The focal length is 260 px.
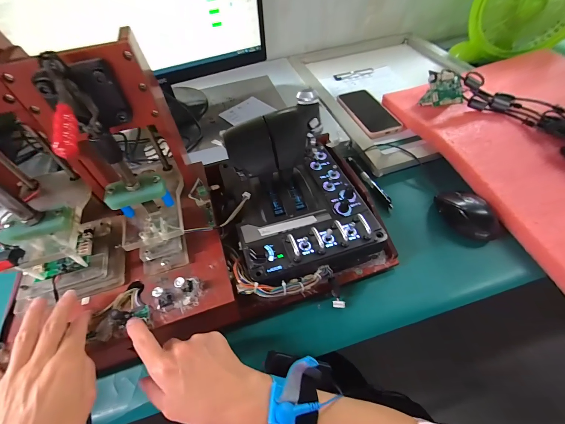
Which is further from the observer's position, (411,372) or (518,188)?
(411,372)

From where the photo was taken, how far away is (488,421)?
108.9 cm

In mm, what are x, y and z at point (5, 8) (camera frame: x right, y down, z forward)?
(-430, -315, 409)

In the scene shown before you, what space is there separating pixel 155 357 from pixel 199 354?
0.037 m

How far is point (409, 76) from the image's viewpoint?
0.715 m

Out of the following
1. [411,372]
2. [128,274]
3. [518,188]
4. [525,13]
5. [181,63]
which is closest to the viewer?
[128,274]

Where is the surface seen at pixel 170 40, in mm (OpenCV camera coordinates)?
(-227, -347, 538)

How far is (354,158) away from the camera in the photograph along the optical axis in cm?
52.2

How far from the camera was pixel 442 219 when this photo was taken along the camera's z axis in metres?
0.424

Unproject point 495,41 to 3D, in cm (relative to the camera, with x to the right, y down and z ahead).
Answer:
(59.8, -47.8, 76.5)

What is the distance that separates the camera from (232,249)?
1.166 feet

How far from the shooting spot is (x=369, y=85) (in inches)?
27.68

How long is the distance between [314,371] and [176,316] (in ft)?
0.524

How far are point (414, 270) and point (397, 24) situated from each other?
0.793 m

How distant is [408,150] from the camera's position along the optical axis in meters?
0.513

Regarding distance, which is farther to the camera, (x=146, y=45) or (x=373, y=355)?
(x=373, y=355)

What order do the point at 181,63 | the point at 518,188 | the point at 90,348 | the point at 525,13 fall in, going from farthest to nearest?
the point at 525,13 > the point at 181,63 > the point at 518,188 > the point at 90,348

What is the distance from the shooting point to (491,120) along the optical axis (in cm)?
51.2

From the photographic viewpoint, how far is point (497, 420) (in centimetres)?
106.8

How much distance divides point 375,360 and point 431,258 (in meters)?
1.232

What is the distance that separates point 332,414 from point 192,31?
67.5 cm

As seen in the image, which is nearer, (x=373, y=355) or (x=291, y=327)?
(x=291, y=327)

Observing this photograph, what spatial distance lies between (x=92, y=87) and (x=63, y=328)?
21.8 cm
